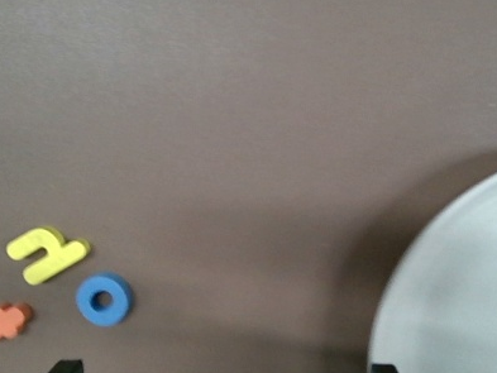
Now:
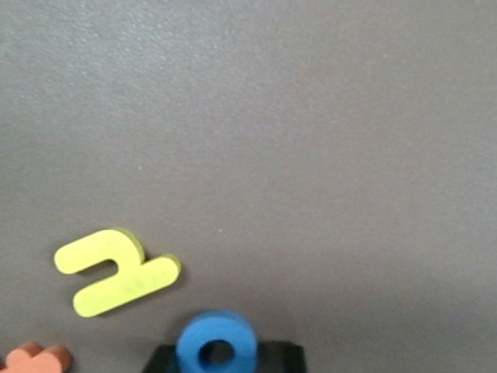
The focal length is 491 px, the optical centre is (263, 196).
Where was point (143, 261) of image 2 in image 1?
[63, 245]
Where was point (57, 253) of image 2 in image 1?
[7, 246]
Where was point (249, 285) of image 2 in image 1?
[135, 251]
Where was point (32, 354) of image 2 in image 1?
[5, 310]
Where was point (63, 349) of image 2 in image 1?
[24, 304]
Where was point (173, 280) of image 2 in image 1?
[84, 255]
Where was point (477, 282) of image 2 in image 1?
[282, 233]
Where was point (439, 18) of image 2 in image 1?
[234, 60]
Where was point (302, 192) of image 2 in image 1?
[159, 188]
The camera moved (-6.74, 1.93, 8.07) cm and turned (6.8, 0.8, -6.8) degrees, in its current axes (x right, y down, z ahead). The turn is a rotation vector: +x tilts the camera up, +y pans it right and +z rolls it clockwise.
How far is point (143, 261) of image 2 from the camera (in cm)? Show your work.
Match in image 1: (63, 245)
Lens distortion: small
Without the rotation = (63, 245) rotated by (-6.8, -0.8, 6.8) degrees = (44, 280)
Shift in x = 44 - 143 = -99 px
Pixels from centre = 44 - 263 = -219 px
Depth = (focal length × move right - pixels from centre × move ahead) / shift = (491 × (-6.74) - (-219) × 8.07) / (-99) = (-3309.34 - (-1767.33)) / (-99) = -1542.01 / (-99) = 15.6 cm
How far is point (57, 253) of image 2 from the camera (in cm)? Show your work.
Match in image 1: (7, 246)
Lens distortion: small
Without the rotation = (7, 246) rotated by (-6.8, -0.8, 6.8) degrees = (-14, 274)
Shift in x = -14 - 57 = -71 px
Pixels from centre = -14 - 263 = -277 px
Depth = (focal length × move right - pixels from centre × move ahead) / shift = (491 × (-6.74) - (-277) × 8.07) / (-71) = (-3309.34 - (-2235.39)) / (-71) = -1073.95 / (-71) = 15.1 cm
